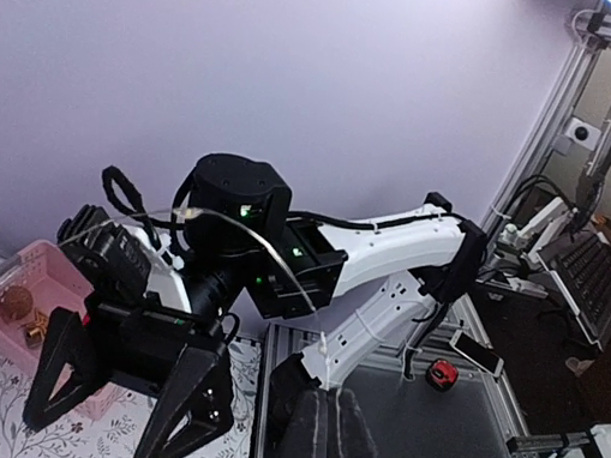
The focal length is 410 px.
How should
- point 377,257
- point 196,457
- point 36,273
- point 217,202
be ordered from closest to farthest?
point 217,202, point 377,257, point 196,457, point 36,273

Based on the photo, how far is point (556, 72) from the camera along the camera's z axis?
1.744 ft

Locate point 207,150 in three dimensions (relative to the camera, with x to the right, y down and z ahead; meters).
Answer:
(-0.152, -0.120, 0.611)

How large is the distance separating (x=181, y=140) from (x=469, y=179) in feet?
1.533

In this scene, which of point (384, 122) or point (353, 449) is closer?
point (353, 449)

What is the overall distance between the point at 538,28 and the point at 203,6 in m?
0.497

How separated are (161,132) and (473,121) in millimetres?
485

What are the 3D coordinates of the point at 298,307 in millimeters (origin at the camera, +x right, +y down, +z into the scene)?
(-6, 65, 333)

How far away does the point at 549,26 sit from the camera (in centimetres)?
49.3

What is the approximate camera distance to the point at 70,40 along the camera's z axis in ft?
1.682

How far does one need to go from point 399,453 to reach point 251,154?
22.06 inches

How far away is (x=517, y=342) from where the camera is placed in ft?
7.893

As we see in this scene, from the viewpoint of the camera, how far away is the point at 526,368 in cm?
220.2

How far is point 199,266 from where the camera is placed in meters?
0.291

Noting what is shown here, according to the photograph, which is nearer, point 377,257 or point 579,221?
point 377,257

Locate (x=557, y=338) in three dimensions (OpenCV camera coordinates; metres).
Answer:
(1.843, 0.846, 2.563)

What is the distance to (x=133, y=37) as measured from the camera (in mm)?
517

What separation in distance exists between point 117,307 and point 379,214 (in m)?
0.496

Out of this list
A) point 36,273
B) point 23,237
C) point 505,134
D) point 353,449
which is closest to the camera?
point 353,449

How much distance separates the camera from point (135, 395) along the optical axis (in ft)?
1.870

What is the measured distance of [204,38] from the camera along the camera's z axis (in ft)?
1.712

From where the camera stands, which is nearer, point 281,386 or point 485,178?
point 281,386

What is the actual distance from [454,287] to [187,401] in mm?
376
